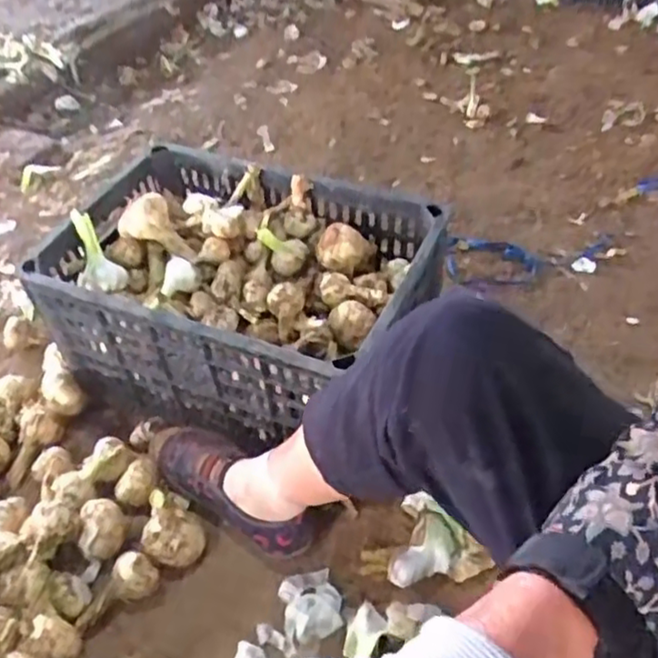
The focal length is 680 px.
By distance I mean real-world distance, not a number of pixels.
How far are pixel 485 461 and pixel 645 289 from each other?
72.7 cm

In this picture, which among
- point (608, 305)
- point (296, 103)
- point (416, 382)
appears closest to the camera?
point (416, 382)

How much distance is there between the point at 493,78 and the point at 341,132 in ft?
1.233

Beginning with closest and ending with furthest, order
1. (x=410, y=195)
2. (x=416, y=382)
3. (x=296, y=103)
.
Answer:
(x=416, y=382), (x=410, y=195), (x=296, y=103)

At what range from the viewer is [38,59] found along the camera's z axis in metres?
1.407

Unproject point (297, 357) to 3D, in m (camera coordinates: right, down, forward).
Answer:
(-0.030, 0.028, 0.656)

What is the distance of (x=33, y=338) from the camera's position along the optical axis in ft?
3.212

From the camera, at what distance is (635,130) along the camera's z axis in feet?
4.538

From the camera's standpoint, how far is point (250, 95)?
1.389 metres

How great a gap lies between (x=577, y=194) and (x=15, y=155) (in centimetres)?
104.7

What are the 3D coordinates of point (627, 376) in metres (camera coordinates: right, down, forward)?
(0.413, 0.066, 0.936)

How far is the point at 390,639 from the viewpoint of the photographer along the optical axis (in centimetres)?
68.5

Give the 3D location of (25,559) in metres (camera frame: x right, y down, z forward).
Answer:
(-0.316, 0.240, 0.705)

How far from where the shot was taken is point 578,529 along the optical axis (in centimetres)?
30.0

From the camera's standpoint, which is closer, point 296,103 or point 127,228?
point 127,228

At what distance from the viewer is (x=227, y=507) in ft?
2.425

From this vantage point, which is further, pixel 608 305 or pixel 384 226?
pixel 608 305

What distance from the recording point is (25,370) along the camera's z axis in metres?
0.991

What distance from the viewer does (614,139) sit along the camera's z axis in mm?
1333

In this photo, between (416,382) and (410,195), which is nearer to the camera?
(416,382)

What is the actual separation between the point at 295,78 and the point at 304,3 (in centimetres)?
42.2

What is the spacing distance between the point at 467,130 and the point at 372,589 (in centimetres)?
95.4

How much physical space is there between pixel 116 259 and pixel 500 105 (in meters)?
0.903
